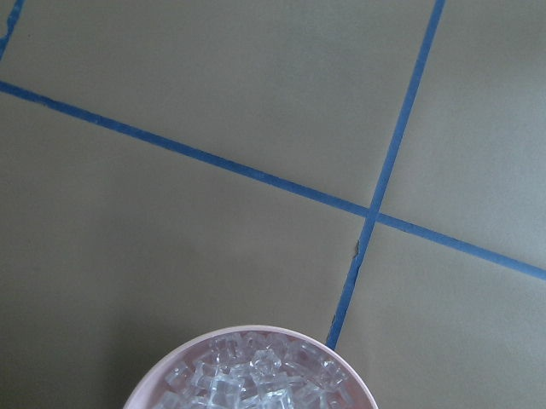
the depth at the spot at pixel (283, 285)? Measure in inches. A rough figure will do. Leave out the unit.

15

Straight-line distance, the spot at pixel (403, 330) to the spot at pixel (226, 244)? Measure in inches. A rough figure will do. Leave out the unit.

8

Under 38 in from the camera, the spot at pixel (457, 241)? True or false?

true

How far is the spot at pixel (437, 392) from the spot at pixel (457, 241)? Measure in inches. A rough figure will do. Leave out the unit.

6

